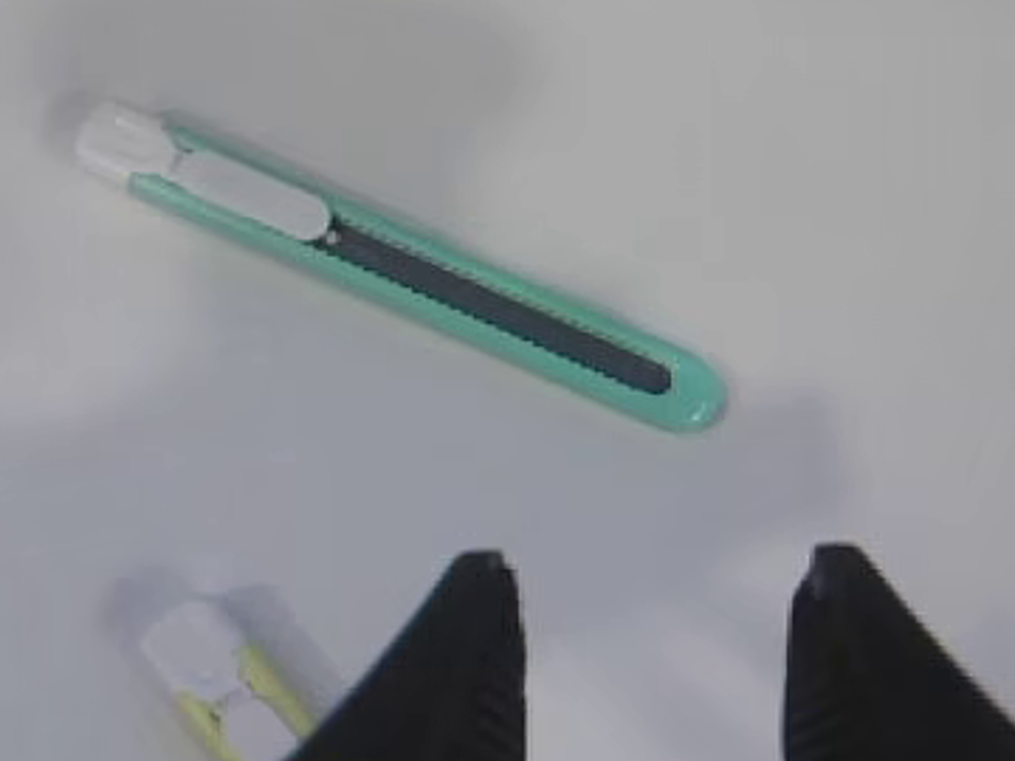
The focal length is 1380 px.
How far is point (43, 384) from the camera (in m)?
0.25
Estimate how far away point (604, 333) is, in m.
0.26
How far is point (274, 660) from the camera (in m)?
0.24
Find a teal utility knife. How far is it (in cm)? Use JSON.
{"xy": [195, 176], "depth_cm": 25.6}
